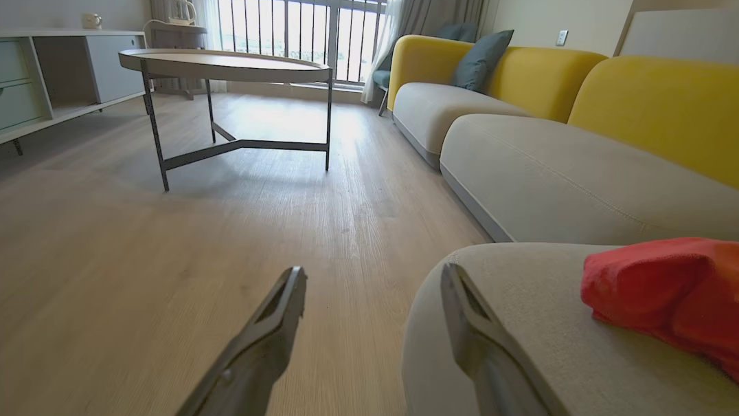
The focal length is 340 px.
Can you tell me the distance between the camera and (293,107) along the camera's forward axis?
3.08 meters

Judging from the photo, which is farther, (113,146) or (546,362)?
(113,146)

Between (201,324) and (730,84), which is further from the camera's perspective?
(730,84)

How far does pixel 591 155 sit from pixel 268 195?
3.589ft

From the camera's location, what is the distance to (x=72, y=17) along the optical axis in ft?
6.56

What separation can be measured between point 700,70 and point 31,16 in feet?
9.55

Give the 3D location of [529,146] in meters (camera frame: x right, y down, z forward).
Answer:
(0.470, -0.182, 1.015)

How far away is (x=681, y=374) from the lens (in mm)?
254

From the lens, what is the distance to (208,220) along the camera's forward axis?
1.14 metres

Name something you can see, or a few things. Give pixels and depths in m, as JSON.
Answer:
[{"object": "yellow-backed sofa", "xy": [687, 117], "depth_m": 1.043}, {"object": "seat", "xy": [550, 365], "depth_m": 0.273}, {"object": "round metal-legged table", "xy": [226, 65], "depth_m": 1.125}]

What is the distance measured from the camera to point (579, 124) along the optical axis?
60.68 inches

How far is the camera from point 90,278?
826mm

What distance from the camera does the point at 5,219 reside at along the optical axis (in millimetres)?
1031

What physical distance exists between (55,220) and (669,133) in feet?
6.54

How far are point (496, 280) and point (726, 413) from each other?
7.86 inches

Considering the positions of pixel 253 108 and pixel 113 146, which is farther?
pixel 253 108

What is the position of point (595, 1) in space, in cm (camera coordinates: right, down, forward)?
(128.6, -117.7, 194.5)

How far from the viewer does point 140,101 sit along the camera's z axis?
2.71 meters
